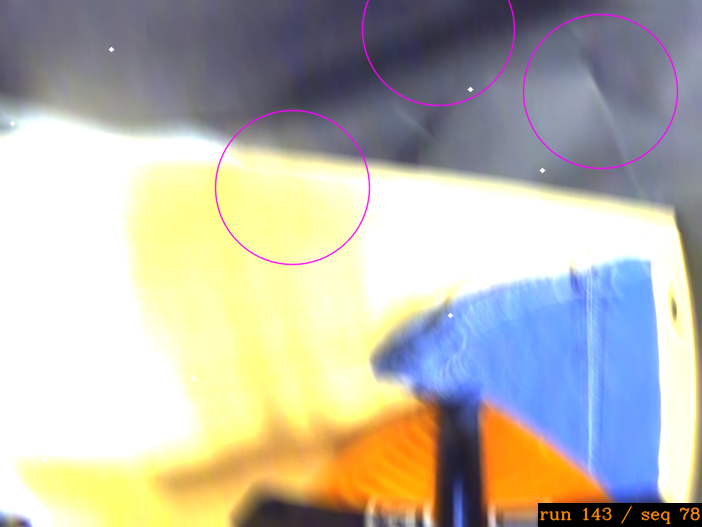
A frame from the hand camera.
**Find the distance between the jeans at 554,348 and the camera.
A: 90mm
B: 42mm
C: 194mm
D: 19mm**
C

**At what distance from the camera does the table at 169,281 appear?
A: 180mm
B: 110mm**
B

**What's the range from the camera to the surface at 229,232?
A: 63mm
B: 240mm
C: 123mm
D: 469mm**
C

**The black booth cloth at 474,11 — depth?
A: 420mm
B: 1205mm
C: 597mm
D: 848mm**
A

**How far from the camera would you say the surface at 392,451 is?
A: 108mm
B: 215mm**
A

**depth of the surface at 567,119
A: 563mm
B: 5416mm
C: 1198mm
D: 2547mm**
A

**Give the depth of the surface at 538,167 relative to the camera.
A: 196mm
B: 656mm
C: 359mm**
B

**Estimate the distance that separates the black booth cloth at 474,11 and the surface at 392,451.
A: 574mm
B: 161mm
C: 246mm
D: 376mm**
A

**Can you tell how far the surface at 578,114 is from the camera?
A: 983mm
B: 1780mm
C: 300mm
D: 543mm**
D

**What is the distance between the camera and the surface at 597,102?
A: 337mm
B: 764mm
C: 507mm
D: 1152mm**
C

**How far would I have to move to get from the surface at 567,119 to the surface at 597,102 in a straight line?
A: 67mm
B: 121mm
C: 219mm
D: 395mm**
A

